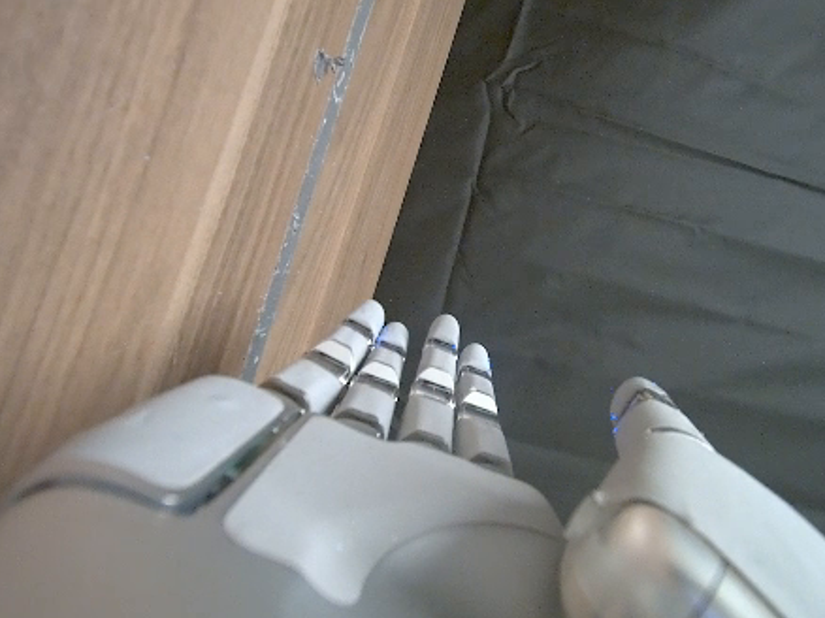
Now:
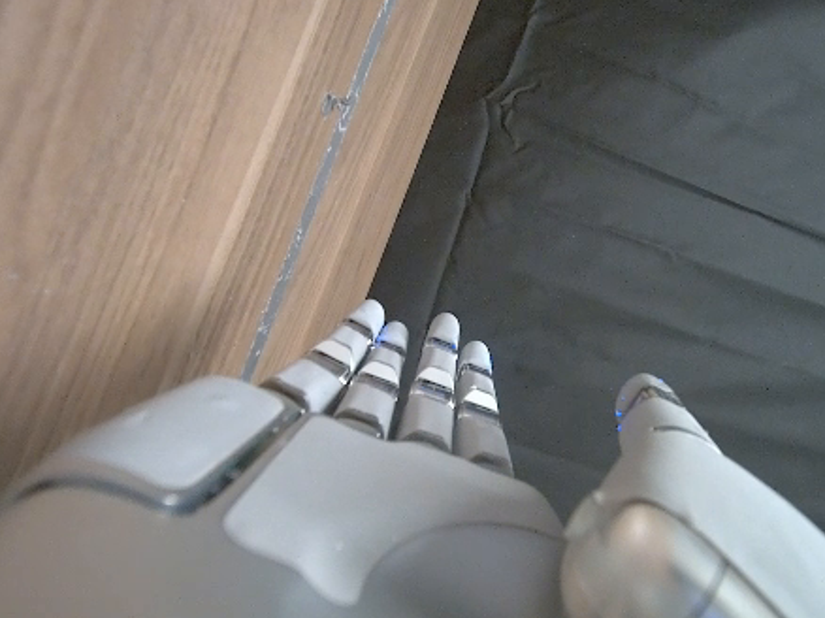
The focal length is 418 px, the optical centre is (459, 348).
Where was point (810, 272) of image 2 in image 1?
out of view
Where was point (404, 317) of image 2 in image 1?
[410, 315]
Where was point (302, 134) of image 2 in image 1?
[293, 96]
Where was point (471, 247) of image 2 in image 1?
[481, 239]
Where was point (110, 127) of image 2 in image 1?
[25, 30]
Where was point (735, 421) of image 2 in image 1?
[777, 404]
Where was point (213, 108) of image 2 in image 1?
[179, 37]
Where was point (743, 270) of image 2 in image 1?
[773, 241]
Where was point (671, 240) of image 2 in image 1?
[694, 215]
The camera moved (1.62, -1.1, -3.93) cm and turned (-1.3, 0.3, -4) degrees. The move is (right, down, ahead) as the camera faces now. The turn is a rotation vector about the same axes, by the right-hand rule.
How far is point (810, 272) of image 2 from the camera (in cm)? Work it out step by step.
In image 1: out of view, so can't triangulate
Estimated depth ≈ 55.6 cm
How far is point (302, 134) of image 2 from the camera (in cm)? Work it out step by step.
In image 1: (293, 96)
Lens distortion: small, but non-square pixels can throw off triangulation
Estimated depth ≈ 24.8 cm
